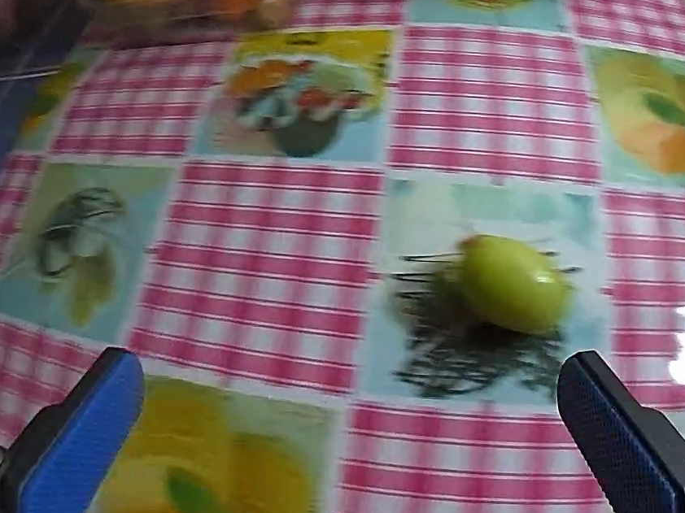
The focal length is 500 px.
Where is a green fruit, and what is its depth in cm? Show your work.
Location: (511, 284)
Endpoints: (499, 326), (524, 243)
Apparent size = √((524 − 499)² + (326 − 243)²) = 87 px
Physical size ≈ 3.8 cm
Distance = focal length × physical size ÷ apparent size = 500 × 3.8 ÷ 87 = 21.8 cm
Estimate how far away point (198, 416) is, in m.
0.22
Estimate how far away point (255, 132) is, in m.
0.30
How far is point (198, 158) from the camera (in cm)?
29.7
